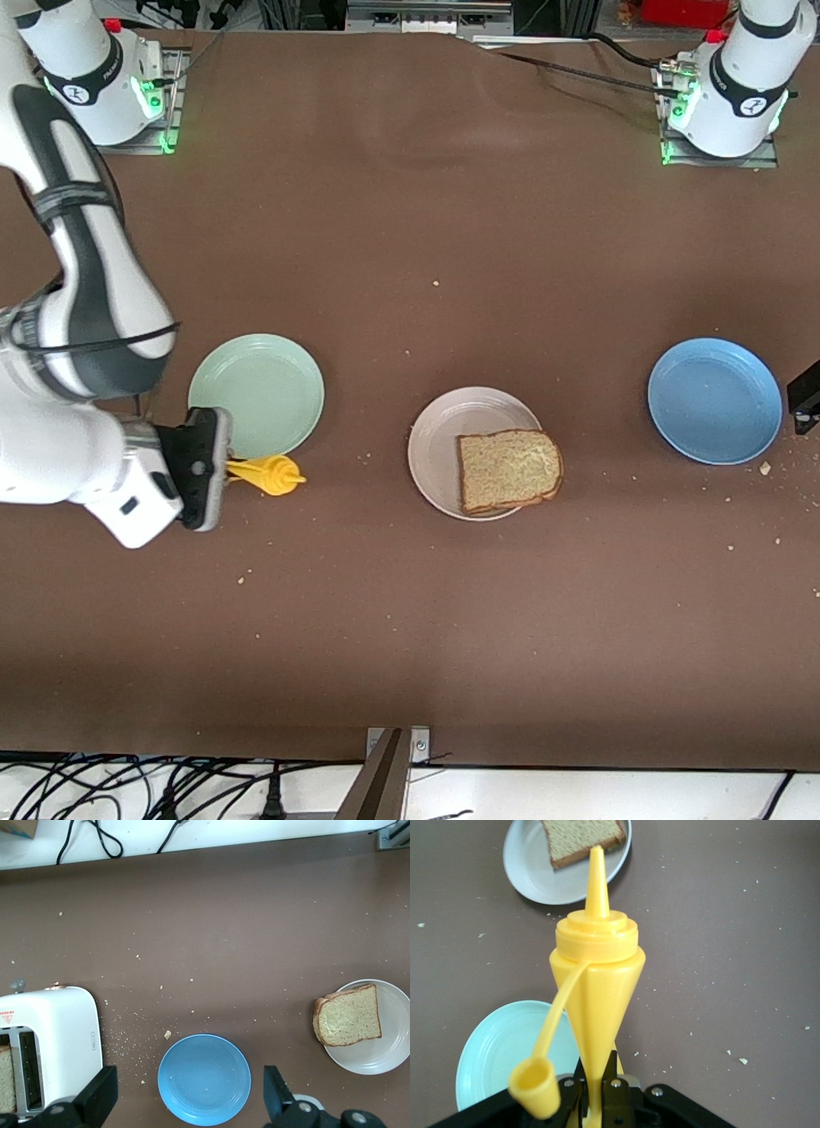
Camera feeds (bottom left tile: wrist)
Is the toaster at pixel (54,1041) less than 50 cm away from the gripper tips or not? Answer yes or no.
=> Yes
